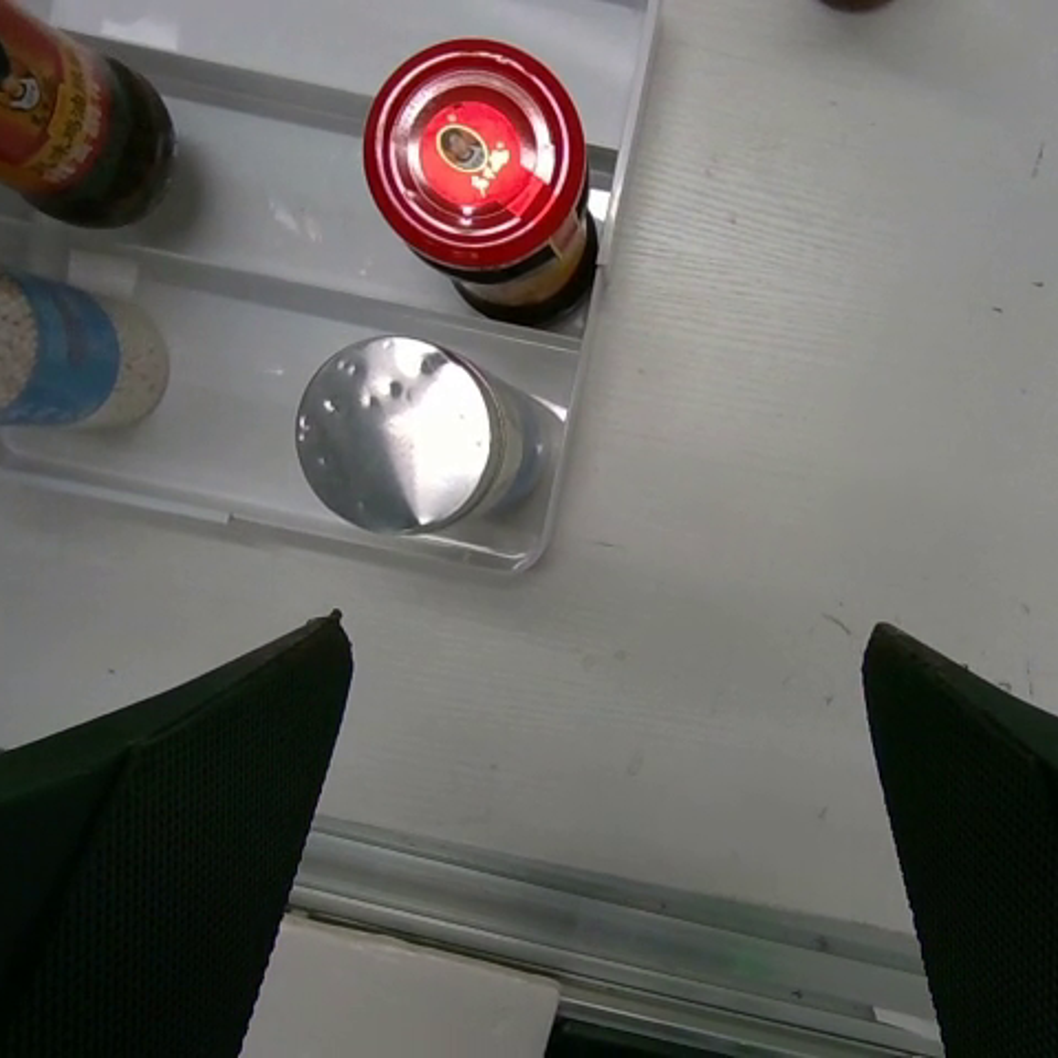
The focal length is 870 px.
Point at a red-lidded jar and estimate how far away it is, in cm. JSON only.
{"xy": [474, 137], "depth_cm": 25.2}
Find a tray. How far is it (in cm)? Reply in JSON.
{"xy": [265, 265], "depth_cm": 38.8}
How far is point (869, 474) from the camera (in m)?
0.401
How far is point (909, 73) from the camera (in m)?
0.387
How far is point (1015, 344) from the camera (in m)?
0.396
